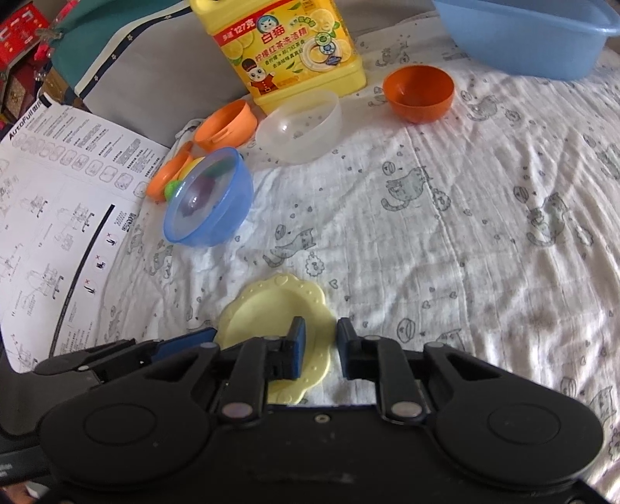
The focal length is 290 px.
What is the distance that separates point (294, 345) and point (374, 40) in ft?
1.35

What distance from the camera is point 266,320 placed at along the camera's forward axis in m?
0.17

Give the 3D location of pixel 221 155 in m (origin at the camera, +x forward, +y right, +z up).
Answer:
(0.259, -0.097, 0.098)

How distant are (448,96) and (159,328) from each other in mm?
346

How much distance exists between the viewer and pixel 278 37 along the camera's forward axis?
248mm

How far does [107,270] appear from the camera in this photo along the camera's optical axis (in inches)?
15.37

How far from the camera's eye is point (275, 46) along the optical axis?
0.26m

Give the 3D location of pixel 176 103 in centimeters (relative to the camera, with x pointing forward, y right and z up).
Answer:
(48.4, -29.9, 31.7)

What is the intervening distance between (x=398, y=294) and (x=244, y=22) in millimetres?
315

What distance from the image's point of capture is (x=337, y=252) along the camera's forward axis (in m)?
0.20

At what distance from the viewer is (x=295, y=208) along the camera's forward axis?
0.24 m

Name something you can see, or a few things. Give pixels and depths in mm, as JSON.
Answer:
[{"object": "yellow plate", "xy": [271, 310], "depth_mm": 170}]

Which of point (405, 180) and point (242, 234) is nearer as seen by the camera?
point (405, 180)

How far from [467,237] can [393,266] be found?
52 mm

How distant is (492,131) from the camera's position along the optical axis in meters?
0.20

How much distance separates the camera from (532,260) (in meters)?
0.14

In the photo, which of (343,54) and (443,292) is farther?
(343,54)

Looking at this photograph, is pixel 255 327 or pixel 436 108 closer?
pixel 255 327
